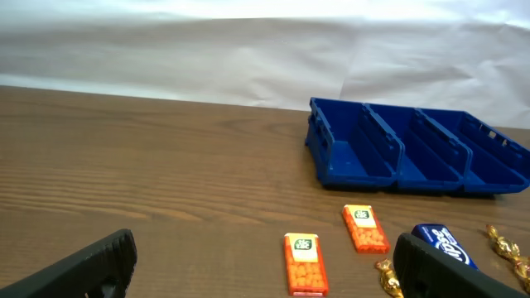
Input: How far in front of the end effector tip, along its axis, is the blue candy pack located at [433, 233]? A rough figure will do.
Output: 17 cm
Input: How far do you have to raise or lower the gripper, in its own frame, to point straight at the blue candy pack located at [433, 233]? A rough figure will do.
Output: down: 15 cm
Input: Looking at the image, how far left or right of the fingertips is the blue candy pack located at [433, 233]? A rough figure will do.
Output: right: 19 cm
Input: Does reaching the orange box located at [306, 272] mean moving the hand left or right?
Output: right
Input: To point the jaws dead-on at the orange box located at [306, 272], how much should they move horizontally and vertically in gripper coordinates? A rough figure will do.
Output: right: 4 cm / down: 15 cm
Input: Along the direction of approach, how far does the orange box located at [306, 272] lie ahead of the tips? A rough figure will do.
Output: 11 cm
